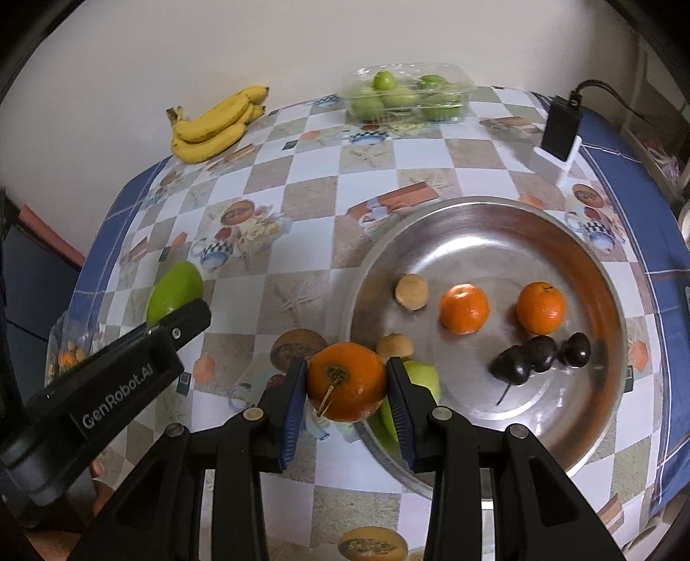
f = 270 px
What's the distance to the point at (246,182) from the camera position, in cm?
32.8 centimetres
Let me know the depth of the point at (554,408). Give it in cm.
14.3 centimetres
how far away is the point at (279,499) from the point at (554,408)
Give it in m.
0.232 metres
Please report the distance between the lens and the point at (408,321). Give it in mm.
201 millimetres
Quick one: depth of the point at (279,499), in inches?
6.5 inches
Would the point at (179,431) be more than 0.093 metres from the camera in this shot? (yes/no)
no
